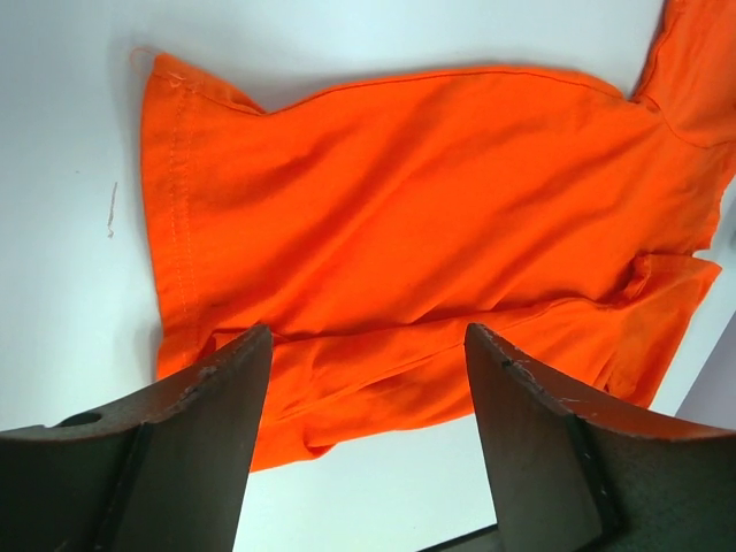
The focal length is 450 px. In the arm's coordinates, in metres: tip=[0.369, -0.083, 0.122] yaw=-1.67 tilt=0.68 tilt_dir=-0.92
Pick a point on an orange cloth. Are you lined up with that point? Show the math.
Orange cloth: at (369, 217)
Going straight down, the gripper lands at: (264, 242)
Offset right in the image: about 0.065 m
Offset up in the image: about 0.001 m
Image right, in the arm's axes = (cos(yaw), sin(yaw)) = (cos(-1.67), sin(-1.67)) = (-0.099, -0.995)
Image up, in the arm's axes = (-sin(yaw), cos(yaw)) = (0.995, -0.099)
Move = offset right * image right + offset up * image up = 0.065 * (-0.099, -0.995) + 0.001 * (0.995, -0.099) = (-0.005, -0.065) m
New position = tip + move = (0.369, -0.083) + (-0.005, -0.065) = (0.364, -0.148) m
Length of the move = sqrt((-0.005)^2 + (-0.065)^2) = 0.065 m
Lined up (within 0.02 m)? 0.065 >= 0.02, so no
